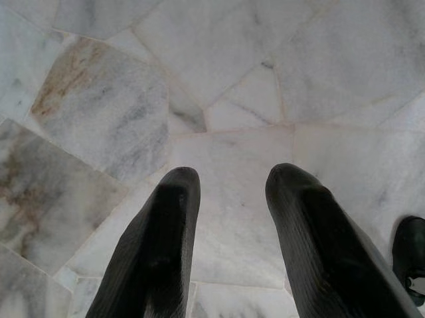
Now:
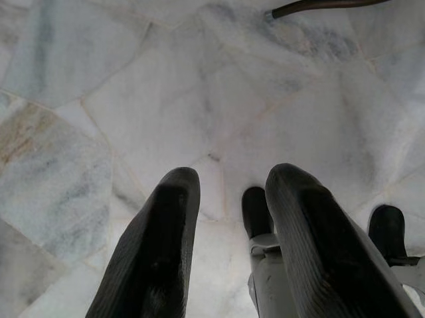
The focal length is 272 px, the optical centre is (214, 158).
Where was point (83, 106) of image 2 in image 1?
[134, 33]
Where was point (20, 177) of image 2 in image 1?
[78, 108]
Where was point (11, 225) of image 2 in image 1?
[72, 154]
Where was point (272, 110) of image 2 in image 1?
[320, 15]
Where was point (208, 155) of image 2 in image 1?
[262, 63]
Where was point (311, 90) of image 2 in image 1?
out of view
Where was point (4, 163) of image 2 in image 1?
[61, 97]
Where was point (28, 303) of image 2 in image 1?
[94, 227]
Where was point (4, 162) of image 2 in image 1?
[61, 96]
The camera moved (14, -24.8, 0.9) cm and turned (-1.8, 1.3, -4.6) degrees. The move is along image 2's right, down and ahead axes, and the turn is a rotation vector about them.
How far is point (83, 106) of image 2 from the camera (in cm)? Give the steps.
In image 1: (134, 33)
Lens distortion: small
With the camera's turn undone = (134, 33) rotated by (1.8, -1.3, 4.6) degrees = (137, 15)
Disparity in y = 15 - 106 = -91 px
Pixels from centre = 15 - 158 = -143 px
Depth = (focal length * move down - pixels from centre * move ahead) / disparity = (272 * (-24.8) - (-143) * 0.9) / (-91) = (-6745.6 - (-128.7)) / (-91) = -6616.9 / (-91) = 72.7 cm
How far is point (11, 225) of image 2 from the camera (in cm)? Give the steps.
In image 1: (72, 154)
Lens distortion: small
With the camera's turn undone = (72, 154) rotated by (1.8, -1.3, 4.6) degrees = (65, 134)
Disparity in y = 134 - 225 = -91 px
Pixels from centre = 134 - 158 = -24 px
Depth = (focal length * move down - pixels from centre * move ahead) / disparity = (272 * (-24.8) - (-24) * 0.9) / (-91) = (-6745.6 - (-21.6)) / (-91) = -6724 / (-91) = 73.9 cm
